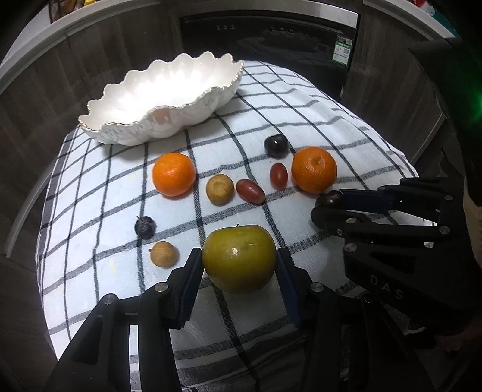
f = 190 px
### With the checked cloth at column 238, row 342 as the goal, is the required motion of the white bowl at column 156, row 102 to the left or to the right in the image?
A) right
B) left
A

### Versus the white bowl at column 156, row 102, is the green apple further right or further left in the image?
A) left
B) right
B

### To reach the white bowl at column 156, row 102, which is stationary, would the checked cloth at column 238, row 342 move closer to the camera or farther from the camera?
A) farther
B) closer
A

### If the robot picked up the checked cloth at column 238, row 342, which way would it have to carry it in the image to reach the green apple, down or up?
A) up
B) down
A

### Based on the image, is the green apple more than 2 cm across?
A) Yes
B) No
A

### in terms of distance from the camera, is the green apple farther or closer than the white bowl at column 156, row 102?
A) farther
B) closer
B

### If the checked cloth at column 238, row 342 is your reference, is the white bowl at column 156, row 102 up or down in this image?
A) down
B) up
B

